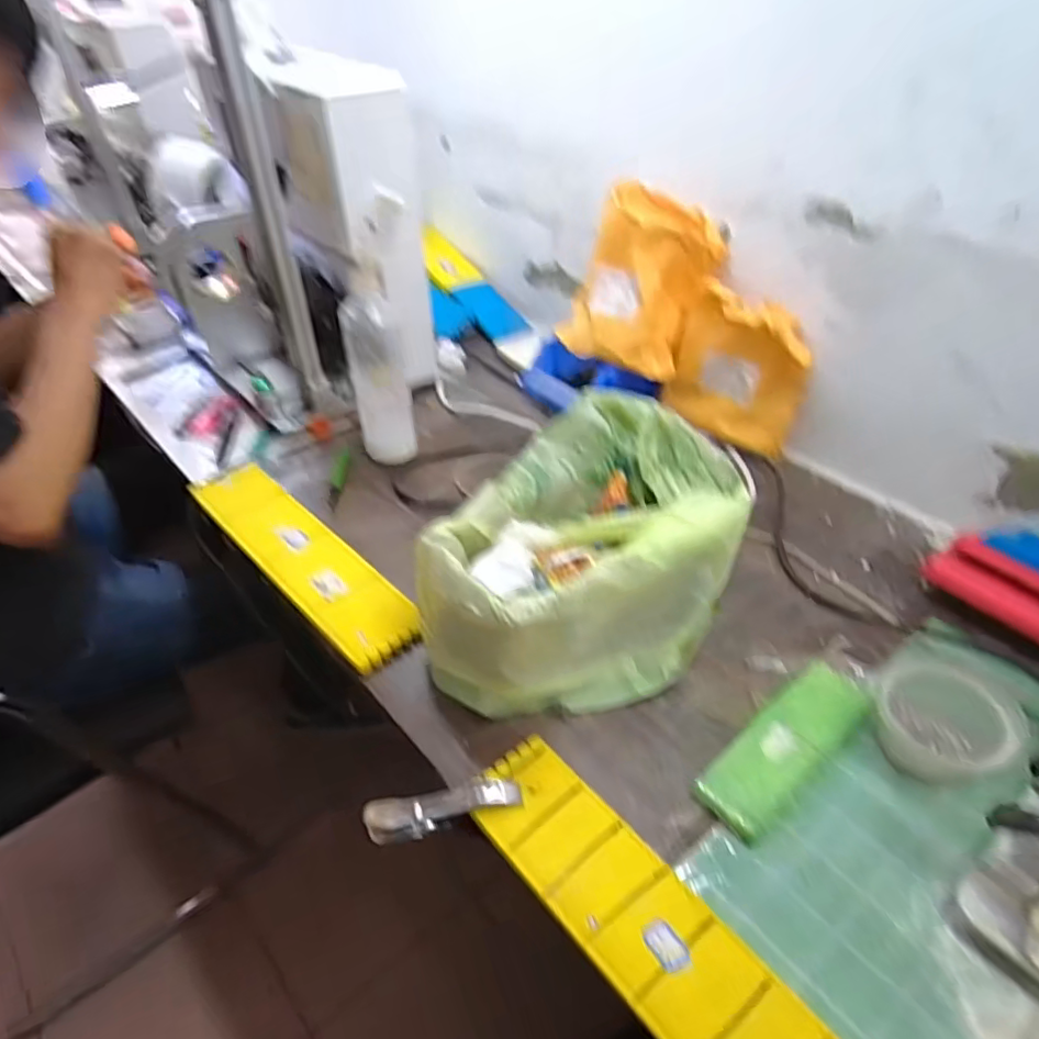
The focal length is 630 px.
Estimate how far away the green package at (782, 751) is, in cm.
51.1
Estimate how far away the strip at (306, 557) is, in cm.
65.6
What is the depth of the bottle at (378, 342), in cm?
72.0
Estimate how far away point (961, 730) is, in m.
0.481
